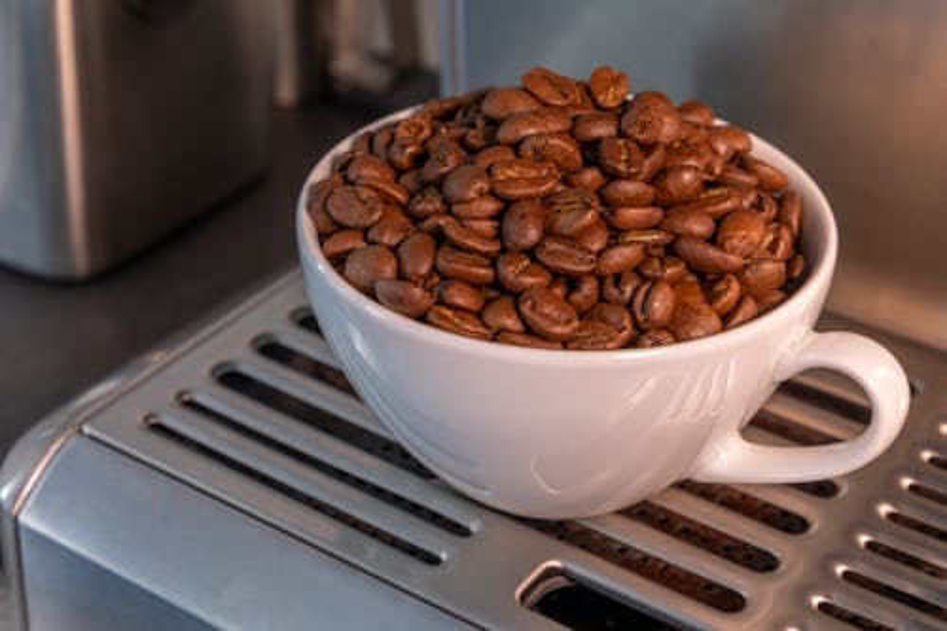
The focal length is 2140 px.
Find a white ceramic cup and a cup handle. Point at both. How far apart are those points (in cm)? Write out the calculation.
White ceramic cup: at (599, 395), depth ≈ 33.8 cm
Cup handle: at (821, 457), depth ≈ 36.4 cm
Difference across the image ≈ 4.1 cm
Depth difference = 36.4 − 33.8 = 2.6 cm
Total distance = √(difference across the image² + depth difference²) = √(4.1² + 2.6²) = 4.9 cm
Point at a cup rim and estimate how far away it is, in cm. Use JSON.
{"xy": [565, 357], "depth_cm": 33.4}
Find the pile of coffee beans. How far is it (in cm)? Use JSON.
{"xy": [561, 218], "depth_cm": 35.2}
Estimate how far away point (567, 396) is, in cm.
33.8
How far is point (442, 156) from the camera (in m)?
0.365
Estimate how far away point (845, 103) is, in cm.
41.8
